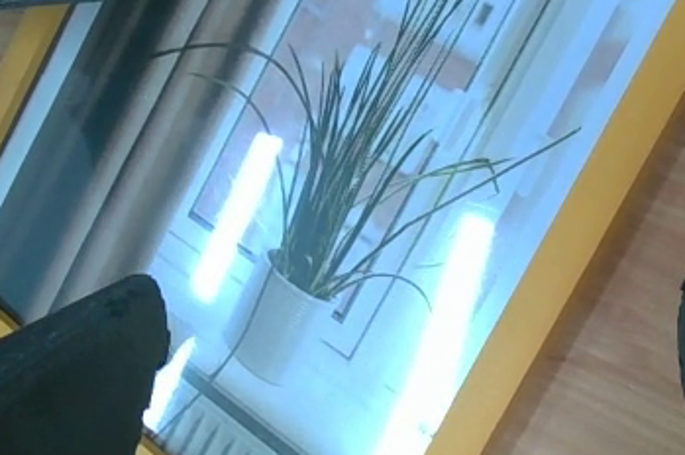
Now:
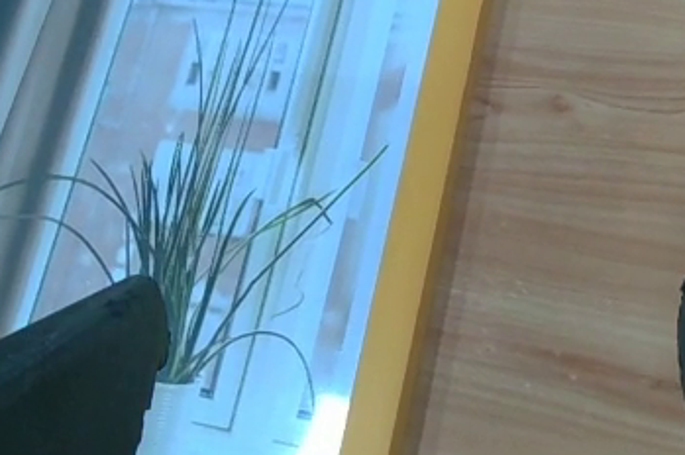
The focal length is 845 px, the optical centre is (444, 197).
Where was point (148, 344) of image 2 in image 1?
on the gripper
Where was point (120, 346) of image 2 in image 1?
on the gripper
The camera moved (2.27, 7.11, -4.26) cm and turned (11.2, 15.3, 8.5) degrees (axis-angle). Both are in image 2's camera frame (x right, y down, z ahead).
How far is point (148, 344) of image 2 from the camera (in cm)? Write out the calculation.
In image 1: it moves with the camera, so can't triangulate
Depth ~ 14.1 cm
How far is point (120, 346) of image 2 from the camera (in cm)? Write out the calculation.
In image 1: it moves with the camera, so can't triangulate
Depth ~ 12.9 cm
